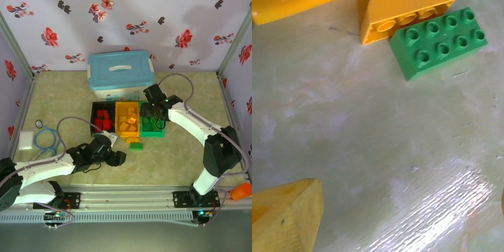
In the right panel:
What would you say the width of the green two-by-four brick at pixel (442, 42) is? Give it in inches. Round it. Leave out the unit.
1
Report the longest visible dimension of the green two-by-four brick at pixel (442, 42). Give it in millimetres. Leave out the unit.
65
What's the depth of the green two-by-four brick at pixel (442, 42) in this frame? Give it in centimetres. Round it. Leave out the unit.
17
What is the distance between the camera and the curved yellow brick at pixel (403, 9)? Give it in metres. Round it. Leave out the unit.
0.15
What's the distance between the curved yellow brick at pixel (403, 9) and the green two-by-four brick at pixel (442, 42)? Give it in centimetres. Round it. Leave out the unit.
3
